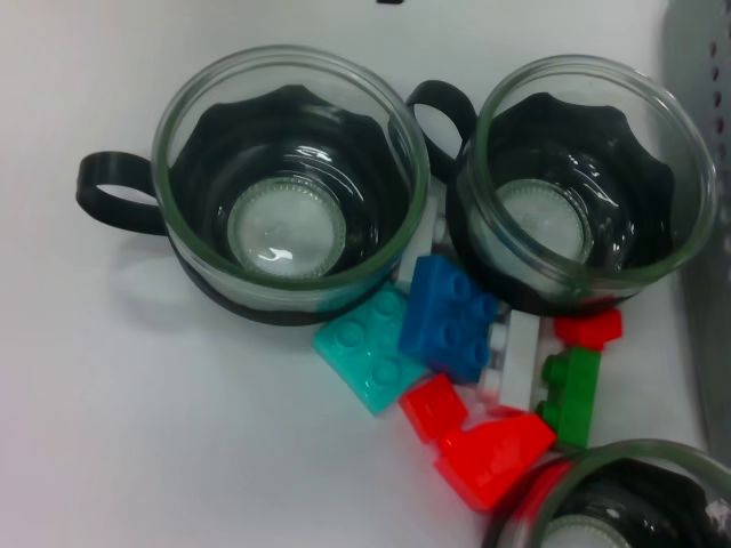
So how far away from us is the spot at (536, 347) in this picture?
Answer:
224mm.
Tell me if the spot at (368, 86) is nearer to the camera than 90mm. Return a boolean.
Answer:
False
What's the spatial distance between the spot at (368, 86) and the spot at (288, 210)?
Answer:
53mm.
